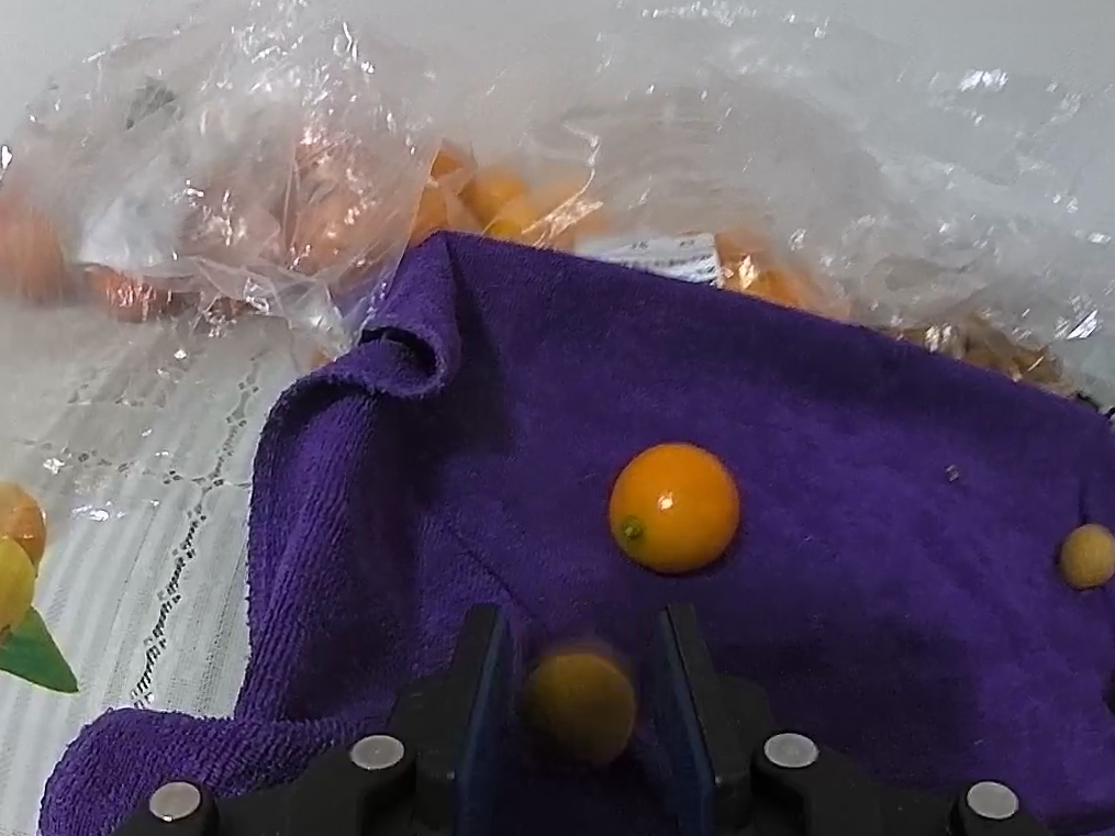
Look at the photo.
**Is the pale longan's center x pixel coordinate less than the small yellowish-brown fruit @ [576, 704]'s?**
no

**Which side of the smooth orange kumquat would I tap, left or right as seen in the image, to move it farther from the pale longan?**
right

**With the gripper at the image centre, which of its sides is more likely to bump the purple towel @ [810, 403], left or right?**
right

